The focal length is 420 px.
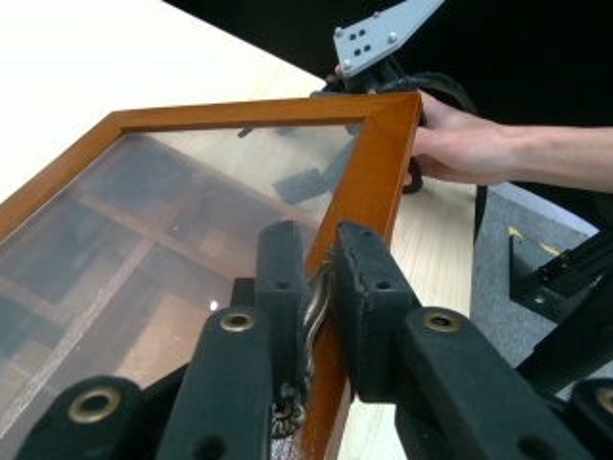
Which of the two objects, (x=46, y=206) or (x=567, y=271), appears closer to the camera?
(x=46, y=206)

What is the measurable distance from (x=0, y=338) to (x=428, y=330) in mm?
191

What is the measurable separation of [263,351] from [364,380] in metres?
0.027

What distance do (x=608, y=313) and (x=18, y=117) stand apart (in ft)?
1.928

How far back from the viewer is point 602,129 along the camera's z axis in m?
0.353

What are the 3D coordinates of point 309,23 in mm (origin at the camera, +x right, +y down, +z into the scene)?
(4, -343, 693)

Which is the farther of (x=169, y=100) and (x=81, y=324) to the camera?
(x=169, y=100)

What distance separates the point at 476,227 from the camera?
0.458m

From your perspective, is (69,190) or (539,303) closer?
(69,190)

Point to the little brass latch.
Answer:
(288, 420)

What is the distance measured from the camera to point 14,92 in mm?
327

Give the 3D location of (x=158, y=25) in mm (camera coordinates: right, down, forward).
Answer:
(-168, -231, 456)

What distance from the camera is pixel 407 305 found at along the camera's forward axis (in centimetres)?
7.8

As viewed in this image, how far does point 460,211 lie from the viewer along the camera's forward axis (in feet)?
1.436

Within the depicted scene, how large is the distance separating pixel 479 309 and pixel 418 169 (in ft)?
3.730

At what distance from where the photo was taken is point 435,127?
350 mm

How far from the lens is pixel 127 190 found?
0.792 feet

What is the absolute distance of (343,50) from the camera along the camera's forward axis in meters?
0.298
